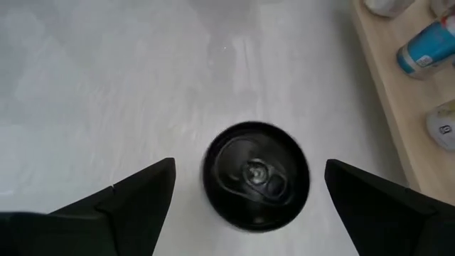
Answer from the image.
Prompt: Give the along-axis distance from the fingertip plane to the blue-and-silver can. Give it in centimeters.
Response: The blue-and-silver can is 19 cm ahead.

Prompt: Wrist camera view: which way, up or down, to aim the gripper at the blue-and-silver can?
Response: Needs to go up.

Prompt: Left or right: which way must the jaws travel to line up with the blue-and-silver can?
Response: The blue-and-silver can? right.

